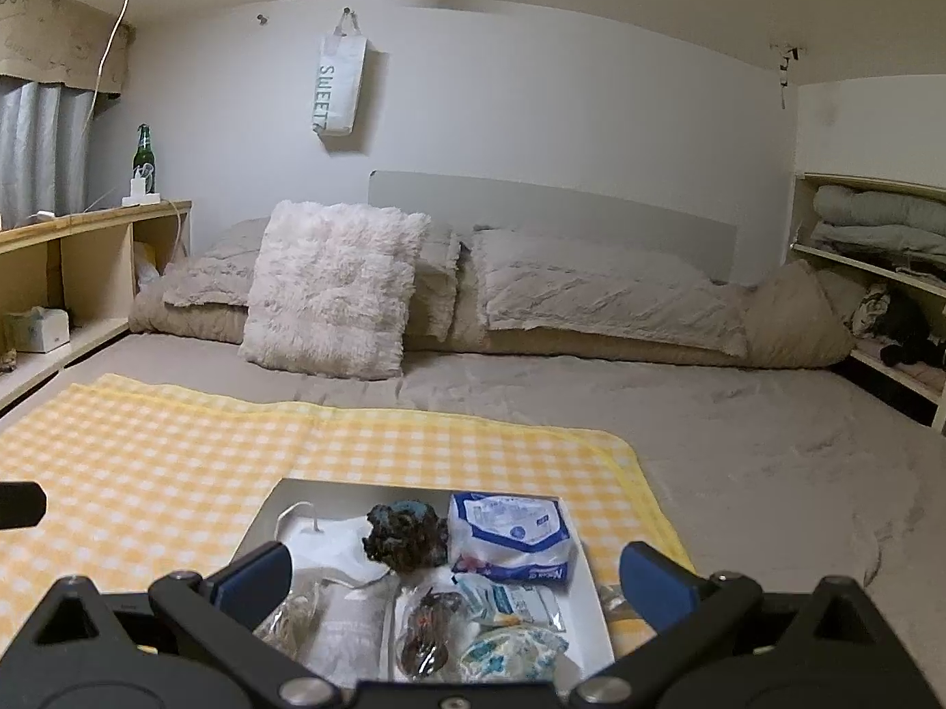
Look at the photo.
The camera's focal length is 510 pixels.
between the blue-and-white plastic pack at column 500, row 536 and the pale plush cushion at column 332, row 286, the smaller one irl is the blue-and-white plastic pack.
If the robot picked up the blue-and-white plastic pack at column 500, row 536, it would carry it to the pale plush cushion at column 332, row 286 by moving it to the left in the frame.
The vertical direction in the picture that takes the pale plush cushion at column 332, row 286 to the blue-and-white plastic pack at column 500, row 536 is down.
